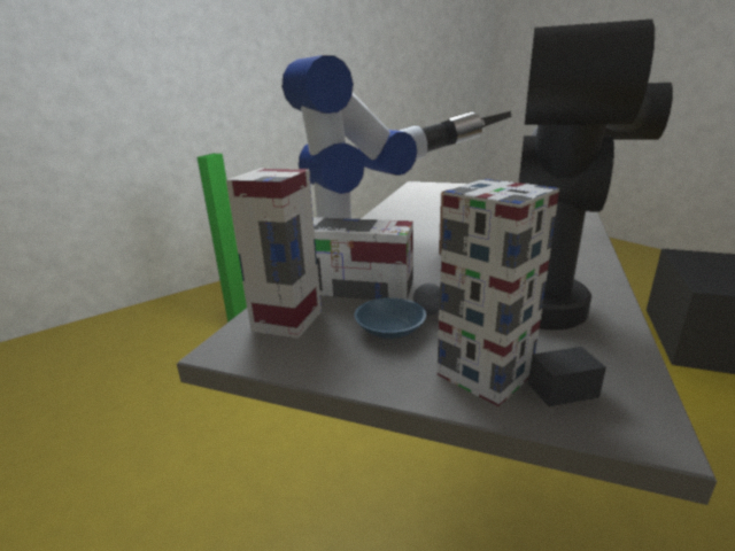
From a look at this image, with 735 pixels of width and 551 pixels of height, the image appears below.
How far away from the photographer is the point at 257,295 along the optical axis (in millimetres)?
529

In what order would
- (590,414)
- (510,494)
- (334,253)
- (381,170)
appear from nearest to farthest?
(590,414), (334,253), (381,170), (510,494)

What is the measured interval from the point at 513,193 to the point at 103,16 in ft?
8.846

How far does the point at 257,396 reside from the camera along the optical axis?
473 millimetres

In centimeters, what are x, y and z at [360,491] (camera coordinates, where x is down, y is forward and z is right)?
(71.2, 142.2, -2.5)

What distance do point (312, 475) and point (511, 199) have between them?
1399 mm

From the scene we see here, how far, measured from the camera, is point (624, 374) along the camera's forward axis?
0.450m

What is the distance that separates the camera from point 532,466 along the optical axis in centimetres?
149.1

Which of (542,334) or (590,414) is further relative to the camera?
(542,334)

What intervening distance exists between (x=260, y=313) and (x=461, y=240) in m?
0.279

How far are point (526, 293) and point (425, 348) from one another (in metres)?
0.159

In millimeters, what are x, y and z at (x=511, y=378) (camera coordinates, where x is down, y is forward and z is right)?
(99, 415, 138)

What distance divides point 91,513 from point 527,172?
1.643m

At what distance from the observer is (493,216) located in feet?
1.157

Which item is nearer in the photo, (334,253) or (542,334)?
(542,334)

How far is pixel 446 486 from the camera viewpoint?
1.431 metres

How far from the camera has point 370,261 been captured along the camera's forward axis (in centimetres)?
60.3

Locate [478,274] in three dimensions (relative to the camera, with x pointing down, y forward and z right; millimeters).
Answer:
(-1, 381, 98)

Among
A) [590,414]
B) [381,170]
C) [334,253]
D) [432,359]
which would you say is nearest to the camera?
[590,414]

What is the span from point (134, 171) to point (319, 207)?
227.6 cm

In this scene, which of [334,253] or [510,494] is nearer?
[334,253]

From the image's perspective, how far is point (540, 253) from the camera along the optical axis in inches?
15.08

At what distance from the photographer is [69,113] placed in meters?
2.261
